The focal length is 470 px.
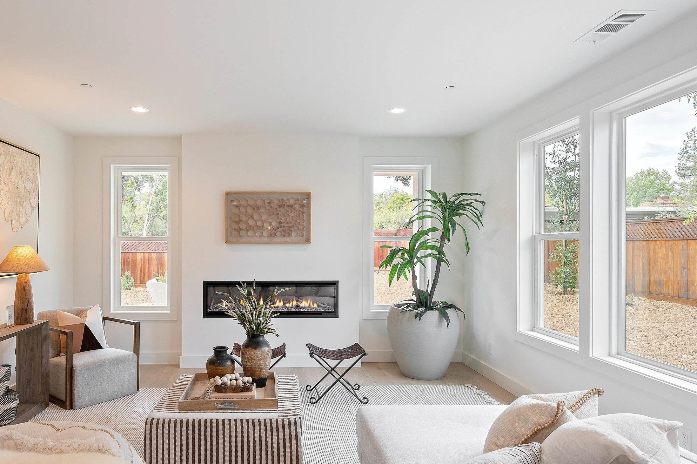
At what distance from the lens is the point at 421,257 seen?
4.89 meters

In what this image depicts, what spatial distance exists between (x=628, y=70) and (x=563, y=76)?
0.50m

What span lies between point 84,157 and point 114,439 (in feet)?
15.0

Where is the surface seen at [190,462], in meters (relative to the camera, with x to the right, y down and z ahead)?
(-0.73, 1.06, 2.05)

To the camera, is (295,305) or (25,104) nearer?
(25,104)

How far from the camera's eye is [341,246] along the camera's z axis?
5.10 metres

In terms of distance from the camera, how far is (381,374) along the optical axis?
4783 mm

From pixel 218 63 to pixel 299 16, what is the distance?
818mm

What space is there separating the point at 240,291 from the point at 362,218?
1.55 meters

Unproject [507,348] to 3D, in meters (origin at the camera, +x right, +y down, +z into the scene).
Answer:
(1.42, 1.06, 4.44)

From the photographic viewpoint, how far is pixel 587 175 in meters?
3.38

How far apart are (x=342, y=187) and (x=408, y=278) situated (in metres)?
1.25

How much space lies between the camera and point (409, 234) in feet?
17.7

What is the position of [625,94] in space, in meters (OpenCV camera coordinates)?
(1.62, -0.81, 3.02)

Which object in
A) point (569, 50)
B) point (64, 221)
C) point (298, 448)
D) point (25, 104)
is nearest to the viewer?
point (298, 448)

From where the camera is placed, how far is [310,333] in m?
4.99

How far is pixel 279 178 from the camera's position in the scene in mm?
4987

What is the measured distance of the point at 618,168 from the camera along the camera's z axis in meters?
3.28

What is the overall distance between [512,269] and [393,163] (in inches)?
69.0

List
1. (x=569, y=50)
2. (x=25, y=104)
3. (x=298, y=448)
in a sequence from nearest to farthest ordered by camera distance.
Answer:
1. (x=298, y=448)
2. (x=569, y=50)
3. (x=25, y=104)

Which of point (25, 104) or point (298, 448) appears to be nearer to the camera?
point (298, 448)

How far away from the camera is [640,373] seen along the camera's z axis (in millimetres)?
2903

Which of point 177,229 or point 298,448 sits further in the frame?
point 177,229
